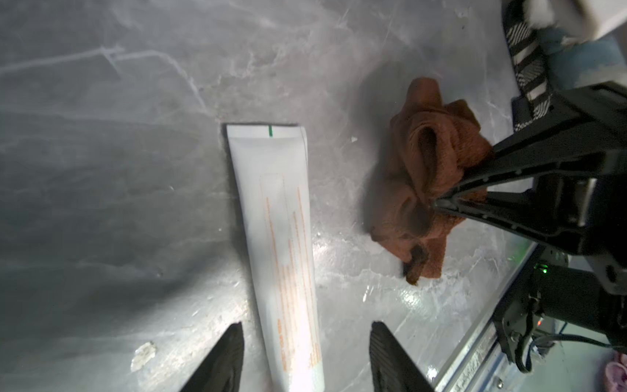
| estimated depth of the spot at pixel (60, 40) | 4.2 inches |
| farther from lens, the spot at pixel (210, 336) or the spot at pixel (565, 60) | the spot at pixel (565, 60) |
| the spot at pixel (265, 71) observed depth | 6.0 inches |
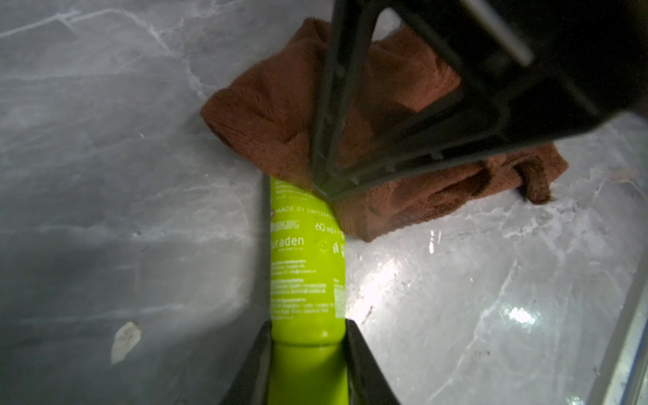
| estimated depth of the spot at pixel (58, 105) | 3.8 inches |
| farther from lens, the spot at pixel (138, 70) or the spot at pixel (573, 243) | the spot at pixel (573, 243) |
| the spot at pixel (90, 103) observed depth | 3.9 inches |
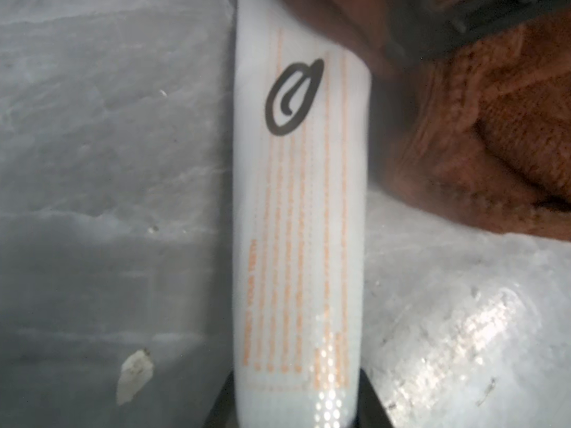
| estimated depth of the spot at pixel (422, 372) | 4.0 inches |
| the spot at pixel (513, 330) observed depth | 4.1 inches |
